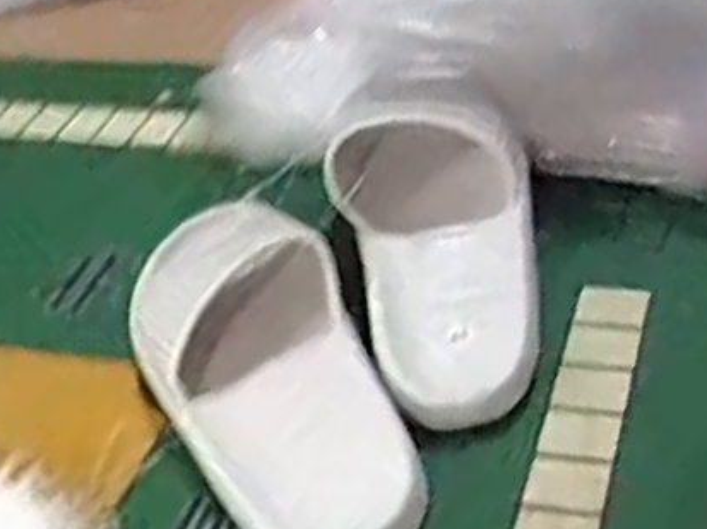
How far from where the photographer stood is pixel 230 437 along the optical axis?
0.624 meters

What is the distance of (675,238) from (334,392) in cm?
22.4

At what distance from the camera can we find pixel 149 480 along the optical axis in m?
0.636

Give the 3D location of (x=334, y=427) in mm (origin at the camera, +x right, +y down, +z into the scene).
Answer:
(-8, 81, 611)

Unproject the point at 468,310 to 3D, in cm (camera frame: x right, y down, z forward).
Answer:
(6.2, 2.5, 63.5)

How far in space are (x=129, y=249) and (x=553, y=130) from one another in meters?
0.283

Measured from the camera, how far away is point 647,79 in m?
0.730

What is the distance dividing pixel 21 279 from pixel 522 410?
1.185 ft

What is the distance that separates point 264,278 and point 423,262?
0.087m

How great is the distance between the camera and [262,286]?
25.76 inches

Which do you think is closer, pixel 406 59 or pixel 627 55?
pixel 627 55

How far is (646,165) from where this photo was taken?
0.723 m

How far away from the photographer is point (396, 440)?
1.975ft

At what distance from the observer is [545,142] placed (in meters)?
0.733

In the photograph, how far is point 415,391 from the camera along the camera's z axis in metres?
0.618

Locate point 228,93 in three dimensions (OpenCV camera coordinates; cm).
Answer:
(-8.6, -12.0, 83.9)

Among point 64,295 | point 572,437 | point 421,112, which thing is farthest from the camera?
point 64,295

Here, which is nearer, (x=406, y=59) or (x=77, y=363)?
(x=77, y=363)

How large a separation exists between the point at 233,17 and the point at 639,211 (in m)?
0.582

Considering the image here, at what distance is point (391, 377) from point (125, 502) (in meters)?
0.146

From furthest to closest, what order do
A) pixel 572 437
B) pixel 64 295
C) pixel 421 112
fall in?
pixel 64 295 > pixel 421 112 > pixel 572 437

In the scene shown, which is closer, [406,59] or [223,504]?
[223,504]

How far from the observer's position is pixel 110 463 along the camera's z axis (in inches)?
25.62
